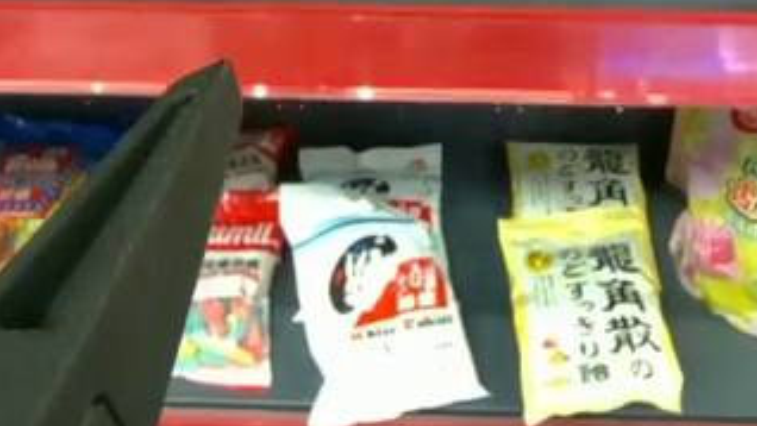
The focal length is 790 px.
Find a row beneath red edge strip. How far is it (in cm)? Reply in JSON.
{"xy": [434, 53], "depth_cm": 31.8}
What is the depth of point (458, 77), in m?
0.322
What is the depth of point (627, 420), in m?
0.596
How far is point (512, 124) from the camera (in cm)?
76.1
